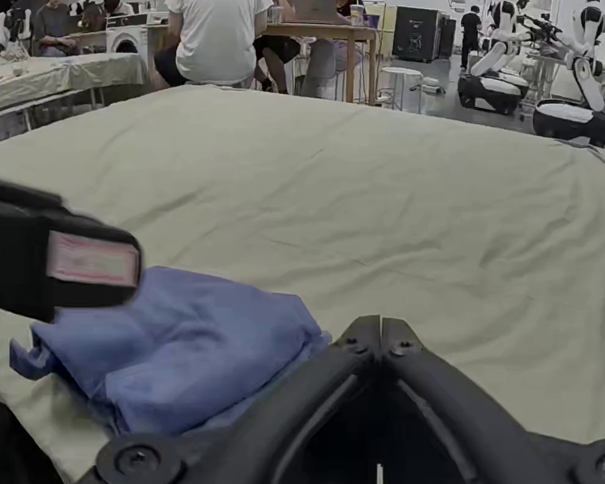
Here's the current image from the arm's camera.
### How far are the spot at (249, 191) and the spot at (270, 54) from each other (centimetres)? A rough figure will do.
That's roughly 244 centimetres.

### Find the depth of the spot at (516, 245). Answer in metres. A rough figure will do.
Maybe 0.42 metres.

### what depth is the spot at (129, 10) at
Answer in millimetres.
It's roughly 3213 millimetres from the lens.

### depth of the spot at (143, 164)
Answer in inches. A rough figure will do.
It's 25 inches away.

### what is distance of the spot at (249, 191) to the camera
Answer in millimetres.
I'd estimate 556 millimetres.

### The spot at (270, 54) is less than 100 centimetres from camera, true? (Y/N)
N.

